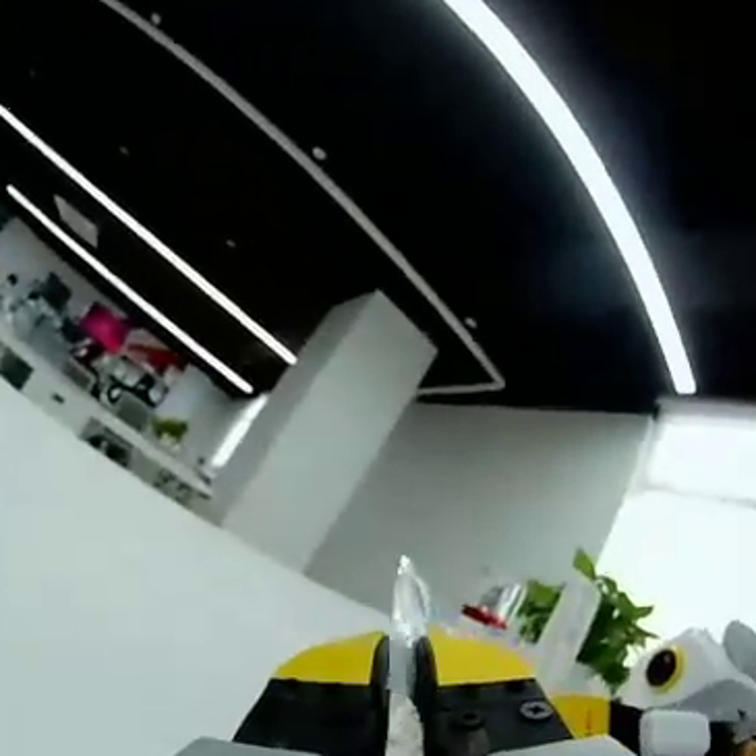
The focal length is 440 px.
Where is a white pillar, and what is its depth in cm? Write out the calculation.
Location: (315, 440)
Edge pixels: (274, 393), (376, 457)
Size in pixels = √((376 - 274)² + (457 - 393)²) = 120 px
Real size ≈ 86.4 cm
Distance from the camera = focal length · real size / size in pixels = 440 · 86.4 / 120 = 316.8 cm
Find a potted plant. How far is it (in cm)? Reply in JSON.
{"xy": [614, 636], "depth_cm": 80.1}
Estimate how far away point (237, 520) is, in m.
2.628
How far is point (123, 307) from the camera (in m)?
4.231
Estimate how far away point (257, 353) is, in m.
4.829
